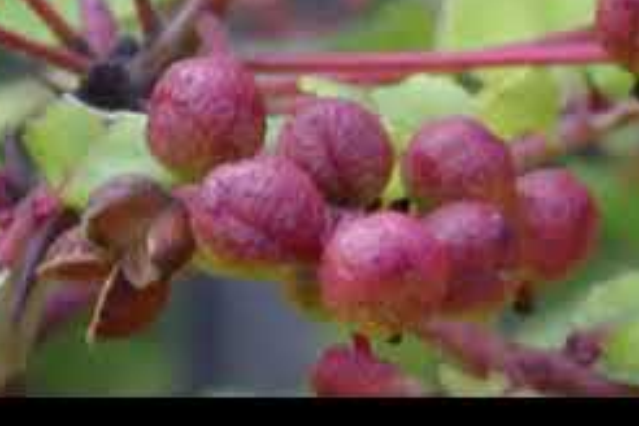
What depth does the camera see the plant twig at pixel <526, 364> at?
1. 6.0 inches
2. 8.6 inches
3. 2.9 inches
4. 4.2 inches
1
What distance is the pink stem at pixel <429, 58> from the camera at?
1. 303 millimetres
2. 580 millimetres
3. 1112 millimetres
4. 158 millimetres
4
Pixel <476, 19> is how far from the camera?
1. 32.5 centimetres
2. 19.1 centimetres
2
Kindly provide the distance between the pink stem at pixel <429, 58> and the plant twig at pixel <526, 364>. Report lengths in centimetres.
1.4 centimetres
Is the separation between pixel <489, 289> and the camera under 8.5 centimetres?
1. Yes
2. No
2
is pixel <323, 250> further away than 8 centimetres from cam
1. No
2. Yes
2
